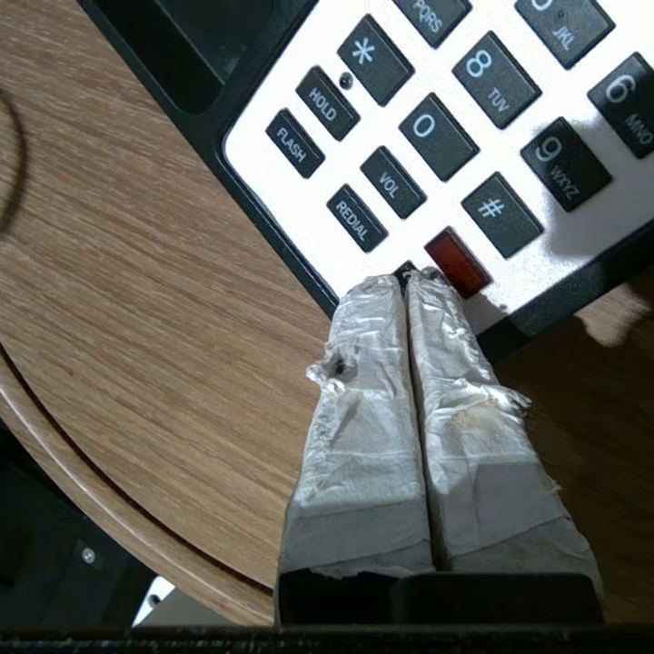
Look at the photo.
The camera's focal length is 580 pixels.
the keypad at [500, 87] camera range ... 0.11 m.
